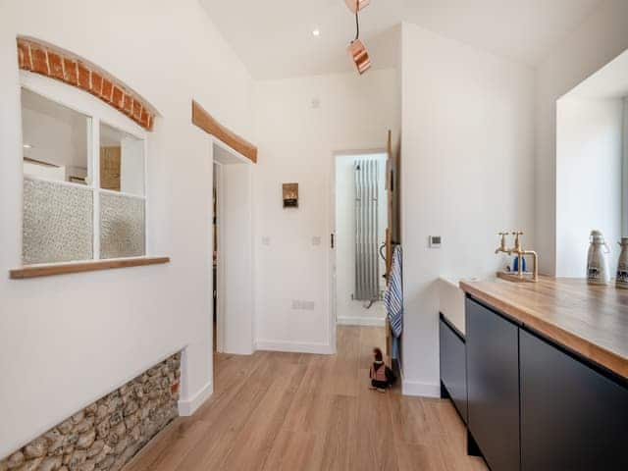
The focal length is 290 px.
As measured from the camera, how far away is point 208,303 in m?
2.37

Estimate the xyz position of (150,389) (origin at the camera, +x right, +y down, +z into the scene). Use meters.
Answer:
(-1.01, 0.95, 1.78)

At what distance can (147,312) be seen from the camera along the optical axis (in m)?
1.70

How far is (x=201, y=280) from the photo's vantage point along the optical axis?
7.48ft

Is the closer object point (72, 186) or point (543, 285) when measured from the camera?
point (72, 186)

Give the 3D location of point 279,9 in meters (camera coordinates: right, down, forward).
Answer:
(-0.27, -1.74, 2.23)

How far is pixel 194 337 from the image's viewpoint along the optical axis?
2.17 meters

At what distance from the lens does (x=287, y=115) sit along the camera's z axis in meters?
3.27

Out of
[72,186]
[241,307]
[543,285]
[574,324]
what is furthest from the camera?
[241,307]

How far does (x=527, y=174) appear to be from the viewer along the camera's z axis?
89.1 inches

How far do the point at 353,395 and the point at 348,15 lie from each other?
3030 millimetres

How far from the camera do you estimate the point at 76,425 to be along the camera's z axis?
1.32 metres

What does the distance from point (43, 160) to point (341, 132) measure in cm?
254

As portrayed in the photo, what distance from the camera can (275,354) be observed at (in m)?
3.17

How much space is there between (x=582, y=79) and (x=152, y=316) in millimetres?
2969

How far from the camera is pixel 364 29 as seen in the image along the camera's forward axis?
96.7 inches

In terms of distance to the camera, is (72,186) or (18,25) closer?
(18,25)

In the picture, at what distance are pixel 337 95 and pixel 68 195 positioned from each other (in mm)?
2659

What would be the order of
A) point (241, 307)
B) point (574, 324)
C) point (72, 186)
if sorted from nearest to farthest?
1. point (574, 324)
2. point (72, 186)
3. point (241, 307)

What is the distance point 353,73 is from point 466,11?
1288 millimetres

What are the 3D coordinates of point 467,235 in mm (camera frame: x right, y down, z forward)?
(1224, 4, 2311)

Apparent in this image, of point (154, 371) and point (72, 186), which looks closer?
point (72, 186)

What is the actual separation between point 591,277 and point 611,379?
1.35 m
